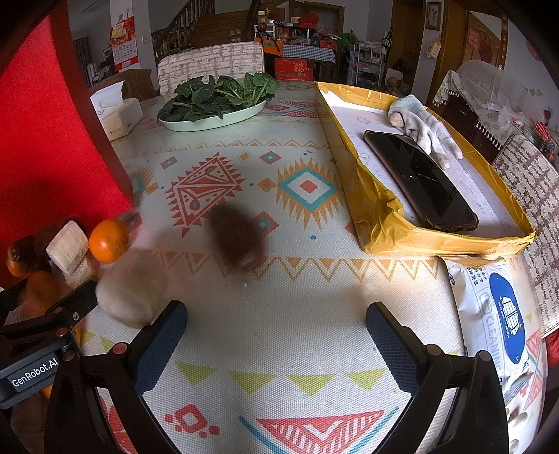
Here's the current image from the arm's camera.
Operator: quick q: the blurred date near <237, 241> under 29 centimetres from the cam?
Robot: Yes.
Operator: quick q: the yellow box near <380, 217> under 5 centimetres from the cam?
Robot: No.
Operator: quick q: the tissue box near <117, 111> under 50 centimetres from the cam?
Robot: Yes.
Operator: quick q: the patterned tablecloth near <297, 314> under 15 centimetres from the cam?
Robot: Yes.
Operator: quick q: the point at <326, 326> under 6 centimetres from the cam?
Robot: No.
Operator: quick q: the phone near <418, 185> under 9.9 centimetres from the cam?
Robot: No.
